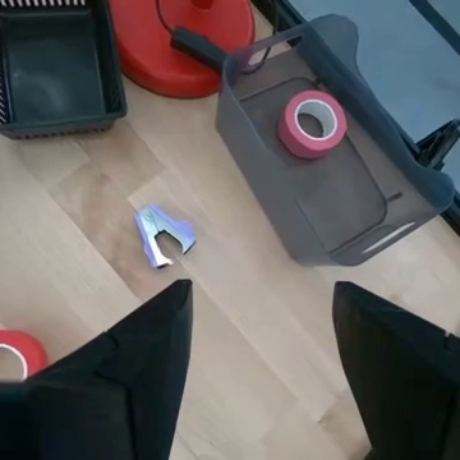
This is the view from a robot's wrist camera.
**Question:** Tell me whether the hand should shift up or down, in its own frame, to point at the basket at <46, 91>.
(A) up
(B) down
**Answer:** A

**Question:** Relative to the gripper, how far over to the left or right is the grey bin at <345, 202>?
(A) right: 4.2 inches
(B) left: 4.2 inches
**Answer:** A

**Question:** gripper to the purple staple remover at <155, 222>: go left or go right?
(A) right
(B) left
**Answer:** B

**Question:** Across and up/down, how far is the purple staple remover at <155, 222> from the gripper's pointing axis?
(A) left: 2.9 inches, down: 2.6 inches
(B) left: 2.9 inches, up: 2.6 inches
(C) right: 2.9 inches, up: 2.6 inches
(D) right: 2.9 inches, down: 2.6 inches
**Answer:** A

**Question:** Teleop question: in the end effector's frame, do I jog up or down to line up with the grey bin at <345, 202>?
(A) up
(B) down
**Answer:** B

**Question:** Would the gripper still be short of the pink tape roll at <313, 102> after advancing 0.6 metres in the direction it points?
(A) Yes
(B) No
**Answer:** B

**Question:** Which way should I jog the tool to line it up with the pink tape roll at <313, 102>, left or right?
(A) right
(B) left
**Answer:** A

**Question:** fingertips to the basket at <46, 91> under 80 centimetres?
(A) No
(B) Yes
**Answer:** B

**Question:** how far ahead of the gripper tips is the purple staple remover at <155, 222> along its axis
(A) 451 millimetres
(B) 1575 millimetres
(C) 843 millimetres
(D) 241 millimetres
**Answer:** D

